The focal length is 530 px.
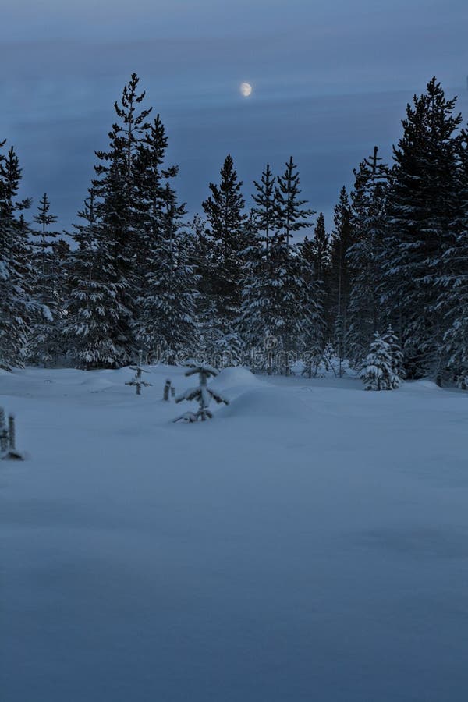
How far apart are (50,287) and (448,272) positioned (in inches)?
1167

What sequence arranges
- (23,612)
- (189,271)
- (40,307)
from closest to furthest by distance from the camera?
(23,612), (40,307), (189,271)

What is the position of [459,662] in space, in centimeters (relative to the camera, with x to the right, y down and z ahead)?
(118, 163, 278)

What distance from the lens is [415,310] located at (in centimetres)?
2641

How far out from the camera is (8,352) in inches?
1006

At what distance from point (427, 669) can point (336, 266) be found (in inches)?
2152

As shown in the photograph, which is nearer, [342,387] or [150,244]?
[342,387]

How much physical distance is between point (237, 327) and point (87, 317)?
942 cm

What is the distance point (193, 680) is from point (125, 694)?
33 cm

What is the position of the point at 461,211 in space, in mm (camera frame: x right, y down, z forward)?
(10718, -6563, 25016)

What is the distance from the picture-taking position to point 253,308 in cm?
3150

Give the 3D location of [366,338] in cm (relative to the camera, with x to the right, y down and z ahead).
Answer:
(794, -73, 3189)

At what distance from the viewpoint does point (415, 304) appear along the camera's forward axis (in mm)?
26562

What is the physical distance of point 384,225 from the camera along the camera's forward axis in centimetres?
3019

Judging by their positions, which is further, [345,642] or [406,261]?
[406,261]

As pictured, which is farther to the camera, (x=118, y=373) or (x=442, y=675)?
(x=118, y=373)

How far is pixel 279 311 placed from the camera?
103ft

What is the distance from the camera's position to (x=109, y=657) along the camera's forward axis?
109 inches

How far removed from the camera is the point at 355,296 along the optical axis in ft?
102

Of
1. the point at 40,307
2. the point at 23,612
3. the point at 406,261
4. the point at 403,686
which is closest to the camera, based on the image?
the point at 403,686

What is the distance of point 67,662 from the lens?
272cm

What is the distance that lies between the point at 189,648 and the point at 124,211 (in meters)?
31.4

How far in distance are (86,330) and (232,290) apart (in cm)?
1427
